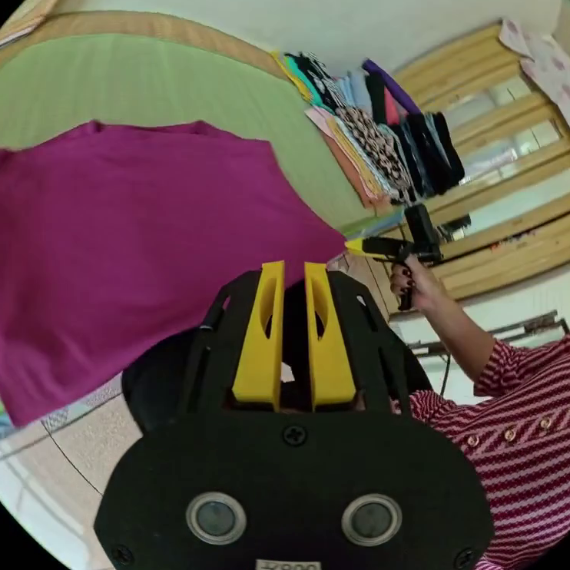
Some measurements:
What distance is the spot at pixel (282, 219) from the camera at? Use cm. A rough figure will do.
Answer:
That's 44 cm.
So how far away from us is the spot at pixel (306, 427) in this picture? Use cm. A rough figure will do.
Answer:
Depth: 5 cm.
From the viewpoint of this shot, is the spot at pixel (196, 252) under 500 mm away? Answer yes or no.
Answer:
yes
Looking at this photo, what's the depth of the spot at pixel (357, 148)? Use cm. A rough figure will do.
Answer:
The spot at pixel (357, 148) sits about 71 cm away.
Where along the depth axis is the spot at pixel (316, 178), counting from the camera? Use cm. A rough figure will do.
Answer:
Depth: 64 cm.
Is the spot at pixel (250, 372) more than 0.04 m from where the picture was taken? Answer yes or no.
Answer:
yes
